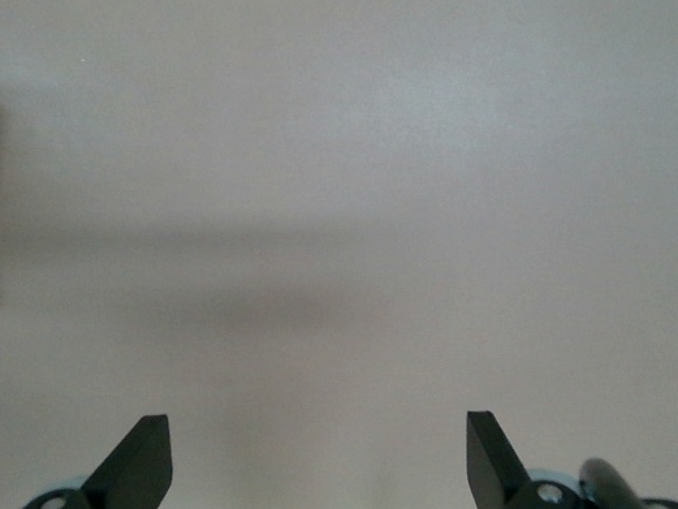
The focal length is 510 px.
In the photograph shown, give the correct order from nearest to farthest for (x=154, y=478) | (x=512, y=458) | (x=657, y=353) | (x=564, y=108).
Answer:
(x=512, y=458) < (x=154, y=478) < (x=564, y=108) < (x=657, y=353)

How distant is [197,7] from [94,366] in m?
0.467

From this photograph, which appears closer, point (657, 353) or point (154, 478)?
point (154, 478)

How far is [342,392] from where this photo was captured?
0.653 m

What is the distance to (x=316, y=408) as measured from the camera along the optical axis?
25.96 inches

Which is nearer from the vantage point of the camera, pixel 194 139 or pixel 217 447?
pixel 194 139

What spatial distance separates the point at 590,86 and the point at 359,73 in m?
0.266

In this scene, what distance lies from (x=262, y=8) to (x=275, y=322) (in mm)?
374

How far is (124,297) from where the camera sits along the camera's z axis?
645mm

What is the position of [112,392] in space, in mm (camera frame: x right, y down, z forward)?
(-297, 181, 671)

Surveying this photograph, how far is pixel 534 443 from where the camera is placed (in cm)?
65.2

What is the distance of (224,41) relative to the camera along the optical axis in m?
0.577

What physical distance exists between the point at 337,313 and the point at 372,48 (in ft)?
1.044

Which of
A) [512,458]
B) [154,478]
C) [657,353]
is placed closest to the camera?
[512,458]

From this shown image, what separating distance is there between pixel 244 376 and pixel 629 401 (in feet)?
1.620

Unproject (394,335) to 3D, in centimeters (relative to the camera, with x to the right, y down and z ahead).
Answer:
(7.0, 10.1, 63.4)

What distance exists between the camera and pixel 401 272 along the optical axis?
618 millimetres

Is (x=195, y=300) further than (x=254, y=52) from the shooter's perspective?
Yes

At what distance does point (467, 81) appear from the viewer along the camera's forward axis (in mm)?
571

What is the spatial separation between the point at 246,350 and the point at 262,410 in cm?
8.4

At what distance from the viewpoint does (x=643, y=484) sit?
655 millimetres

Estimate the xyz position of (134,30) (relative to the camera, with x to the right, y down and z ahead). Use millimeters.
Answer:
(-238, -261, 580)

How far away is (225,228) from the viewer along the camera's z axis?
0.620 m
